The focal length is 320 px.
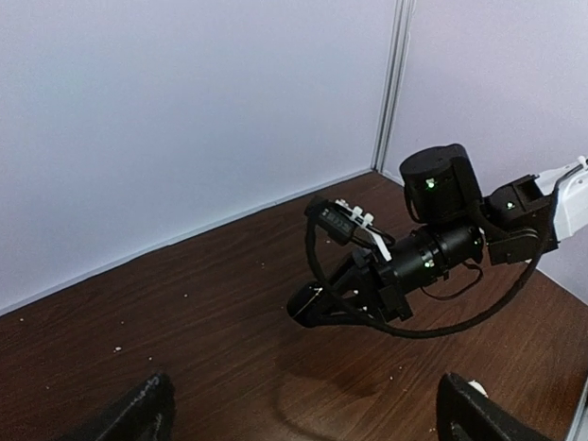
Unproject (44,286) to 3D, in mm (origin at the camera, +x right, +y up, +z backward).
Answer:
(-456, -116, -451)

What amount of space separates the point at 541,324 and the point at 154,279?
0.694 meters

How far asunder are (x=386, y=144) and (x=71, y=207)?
793 mm

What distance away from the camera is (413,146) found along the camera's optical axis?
0.812 meters

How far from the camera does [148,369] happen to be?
36.4 cm

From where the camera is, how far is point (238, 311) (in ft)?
1.510

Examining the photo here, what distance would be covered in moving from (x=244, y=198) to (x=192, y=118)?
0.217 meters

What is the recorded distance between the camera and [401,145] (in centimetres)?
84.4

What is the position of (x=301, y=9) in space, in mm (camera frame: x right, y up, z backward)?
(11, 413, -531)

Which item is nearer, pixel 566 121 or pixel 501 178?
pixel 566 121

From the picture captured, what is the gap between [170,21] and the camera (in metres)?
0.408

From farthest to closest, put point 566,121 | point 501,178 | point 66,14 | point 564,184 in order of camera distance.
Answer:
point 501,178 → point 566,121 → point 66,14 → point 564,184

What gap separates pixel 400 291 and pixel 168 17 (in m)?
0.499

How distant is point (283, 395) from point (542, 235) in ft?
1.119

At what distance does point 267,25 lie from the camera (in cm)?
51.0

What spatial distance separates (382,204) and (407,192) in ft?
1.458

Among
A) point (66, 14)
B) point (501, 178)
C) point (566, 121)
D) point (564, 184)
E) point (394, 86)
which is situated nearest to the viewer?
point (564, 184)

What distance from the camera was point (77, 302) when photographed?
1.442 ft

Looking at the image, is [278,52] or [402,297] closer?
[402,297]

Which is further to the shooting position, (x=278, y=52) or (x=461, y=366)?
(x=278, y=52)

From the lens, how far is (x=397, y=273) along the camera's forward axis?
0.300 metres

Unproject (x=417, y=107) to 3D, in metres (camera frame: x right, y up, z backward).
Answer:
(0.323, 0.301, -0.761)

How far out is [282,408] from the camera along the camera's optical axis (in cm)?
33.9
